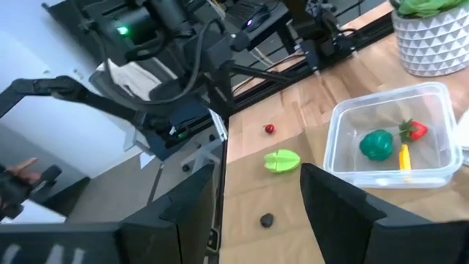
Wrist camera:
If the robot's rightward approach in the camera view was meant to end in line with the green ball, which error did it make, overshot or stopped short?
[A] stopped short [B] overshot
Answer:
A
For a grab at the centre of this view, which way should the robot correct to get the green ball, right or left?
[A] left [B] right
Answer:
B
